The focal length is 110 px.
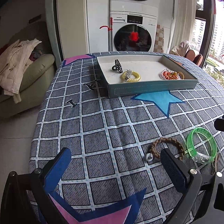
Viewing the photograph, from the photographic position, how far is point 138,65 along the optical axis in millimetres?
346

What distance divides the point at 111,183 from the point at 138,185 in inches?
1.40

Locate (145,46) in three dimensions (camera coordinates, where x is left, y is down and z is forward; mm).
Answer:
(-443, -876, 1174)

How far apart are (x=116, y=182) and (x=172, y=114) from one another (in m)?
0.17

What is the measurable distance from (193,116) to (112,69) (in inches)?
10.24

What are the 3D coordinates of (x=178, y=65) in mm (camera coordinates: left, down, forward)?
(-249, -181, 317)

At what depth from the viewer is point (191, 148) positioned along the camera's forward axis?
13.0cm

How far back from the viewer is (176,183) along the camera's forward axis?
0.198 feet

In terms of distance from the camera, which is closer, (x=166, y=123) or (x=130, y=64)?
(x=166, y=123)

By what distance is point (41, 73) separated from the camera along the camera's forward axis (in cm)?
68.8

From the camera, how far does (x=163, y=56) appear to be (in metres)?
0.38

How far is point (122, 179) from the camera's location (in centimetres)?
11.9

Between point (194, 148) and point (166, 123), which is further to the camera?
point (166, 123)

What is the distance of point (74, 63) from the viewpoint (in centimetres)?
39.4

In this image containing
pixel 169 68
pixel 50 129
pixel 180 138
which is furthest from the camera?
pixel 169 68

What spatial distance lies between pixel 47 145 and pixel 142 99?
0.21 metres

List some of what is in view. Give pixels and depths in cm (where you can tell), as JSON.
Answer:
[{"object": "silver clip", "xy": [127, 75], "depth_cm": 26.5}, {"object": "washing machine", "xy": [133, 34], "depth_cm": 104.7}, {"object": "brown braided bracelet", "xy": [166, 146]}, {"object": "green bangle", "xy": [202, 143]}, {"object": "orange coil bracelet", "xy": [170, 74]}, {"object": "teal tray", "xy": [152, 88], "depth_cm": 23.2}]

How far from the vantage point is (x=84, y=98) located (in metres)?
0.23
